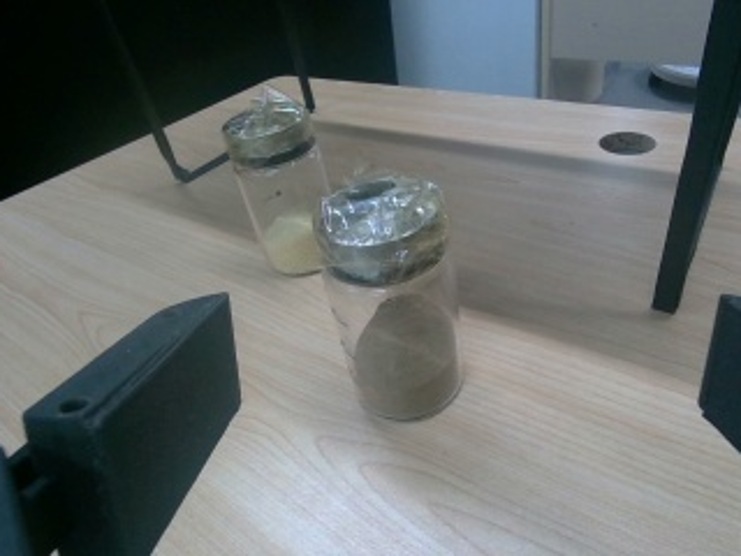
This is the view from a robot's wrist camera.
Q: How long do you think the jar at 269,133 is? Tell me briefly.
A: Best guess, 15.7 cm.
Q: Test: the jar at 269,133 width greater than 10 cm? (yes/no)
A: No
